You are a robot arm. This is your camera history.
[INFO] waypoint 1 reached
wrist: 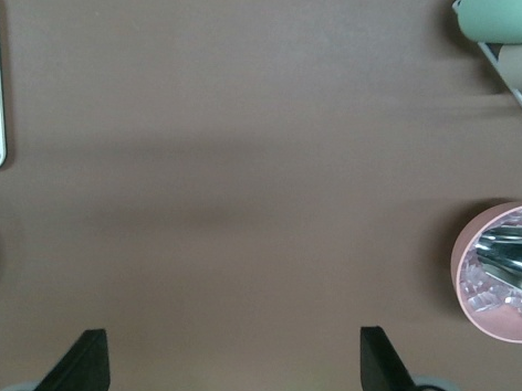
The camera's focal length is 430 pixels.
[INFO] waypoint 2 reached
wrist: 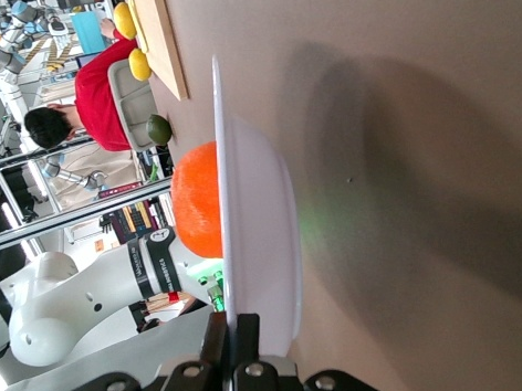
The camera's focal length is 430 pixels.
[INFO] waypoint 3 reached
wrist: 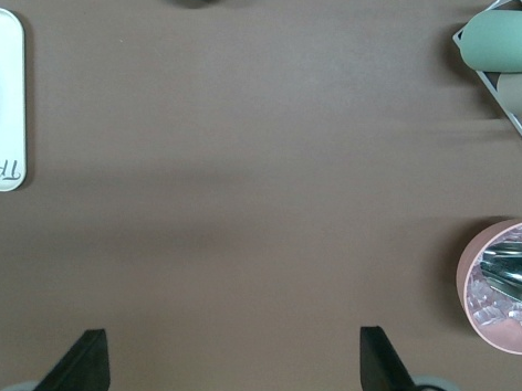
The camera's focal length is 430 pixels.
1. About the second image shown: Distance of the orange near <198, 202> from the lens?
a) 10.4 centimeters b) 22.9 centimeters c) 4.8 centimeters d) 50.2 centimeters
b
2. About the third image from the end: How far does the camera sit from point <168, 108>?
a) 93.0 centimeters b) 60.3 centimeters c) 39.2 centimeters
b
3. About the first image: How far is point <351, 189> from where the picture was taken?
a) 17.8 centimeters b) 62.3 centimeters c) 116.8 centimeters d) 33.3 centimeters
b
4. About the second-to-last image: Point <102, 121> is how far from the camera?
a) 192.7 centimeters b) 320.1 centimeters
a
